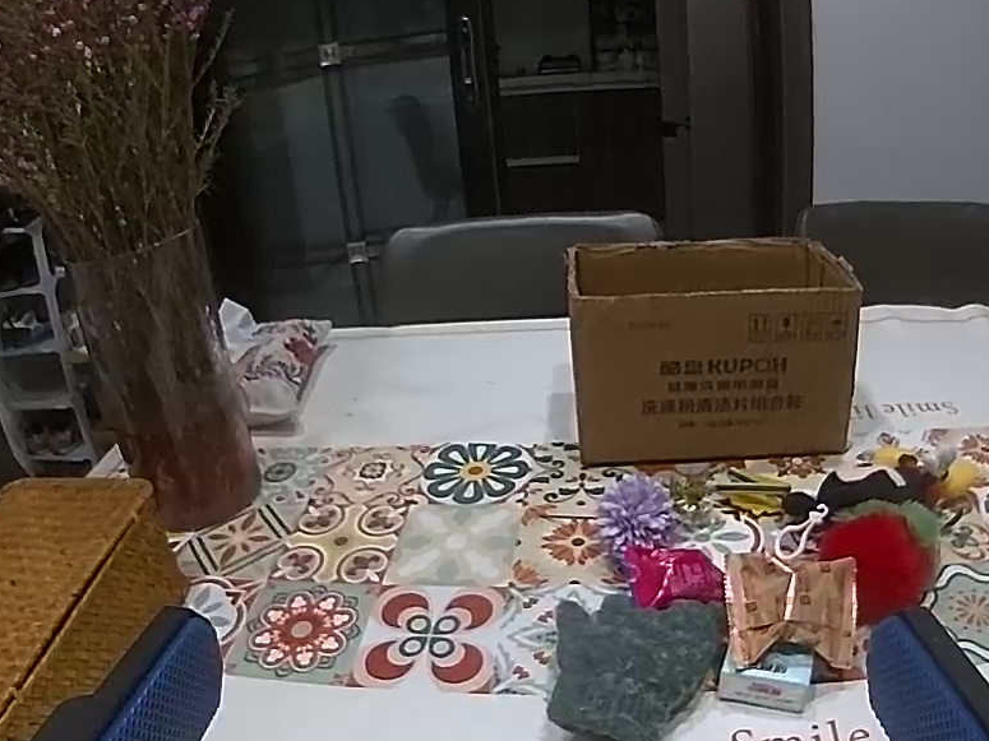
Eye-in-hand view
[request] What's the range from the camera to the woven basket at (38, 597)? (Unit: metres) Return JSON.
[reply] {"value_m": 0.401}
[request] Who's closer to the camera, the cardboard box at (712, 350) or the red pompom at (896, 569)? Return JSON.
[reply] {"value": "red pompom"}
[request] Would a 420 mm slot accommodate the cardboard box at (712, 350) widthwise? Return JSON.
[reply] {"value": true}
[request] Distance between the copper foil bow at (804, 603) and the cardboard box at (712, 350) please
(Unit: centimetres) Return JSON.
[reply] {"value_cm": 24.3}
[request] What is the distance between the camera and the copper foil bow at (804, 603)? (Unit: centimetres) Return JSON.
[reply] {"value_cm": 40.9}
